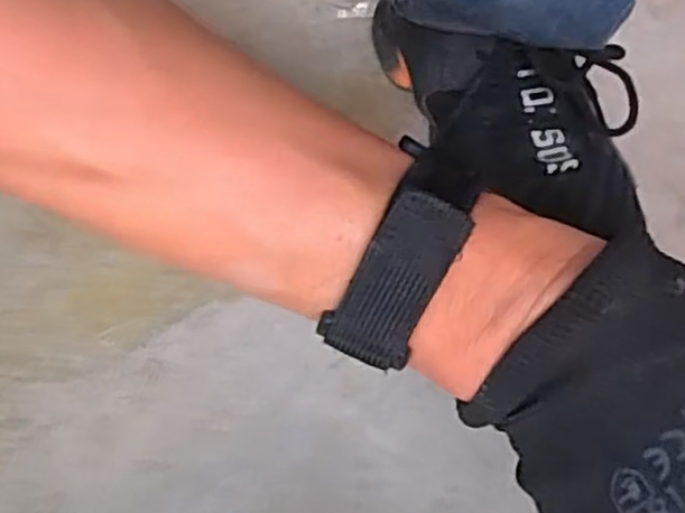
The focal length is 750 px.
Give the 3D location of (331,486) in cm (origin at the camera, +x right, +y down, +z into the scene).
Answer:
(-0.7, 9.9, 34.1)

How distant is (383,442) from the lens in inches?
13.84

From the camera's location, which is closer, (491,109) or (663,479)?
(663,479)

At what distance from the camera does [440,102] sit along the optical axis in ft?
1.177

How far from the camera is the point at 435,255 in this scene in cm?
19.8

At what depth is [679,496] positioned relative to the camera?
0.582ft

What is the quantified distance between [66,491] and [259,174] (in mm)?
202

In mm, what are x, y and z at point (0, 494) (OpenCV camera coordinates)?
(-150, 103, 326)

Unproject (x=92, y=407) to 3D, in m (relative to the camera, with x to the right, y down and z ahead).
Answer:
(-0.117, 0.069, 0.348)

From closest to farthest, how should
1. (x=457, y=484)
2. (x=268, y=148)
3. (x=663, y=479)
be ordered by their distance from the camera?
1. (x=663, y=479)
2. (x=268, y=148)
3. (x=457, y=484)

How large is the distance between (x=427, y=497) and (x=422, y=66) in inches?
8.13

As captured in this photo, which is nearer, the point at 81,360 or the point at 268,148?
the point at 268,148

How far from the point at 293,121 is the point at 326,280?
0.046m

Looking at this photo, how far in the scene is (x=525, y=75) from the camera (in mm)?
347

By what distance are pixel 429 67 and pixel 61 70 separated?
0.717 feet

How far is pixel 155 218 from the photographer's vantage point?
0.702ft

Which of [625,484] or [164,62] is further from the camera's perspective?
[164,62]

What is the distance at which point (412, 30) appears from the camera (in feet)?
1.268

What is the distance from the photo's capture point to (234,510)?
0.334m

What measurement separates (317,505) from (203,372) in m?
0.080

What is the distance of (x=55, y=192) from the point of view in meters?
0.212

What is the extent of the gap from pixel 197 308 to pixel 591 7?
0.225 m

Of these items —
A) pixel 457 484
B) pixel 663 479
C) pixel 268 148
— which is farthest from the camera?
pixel 457 484
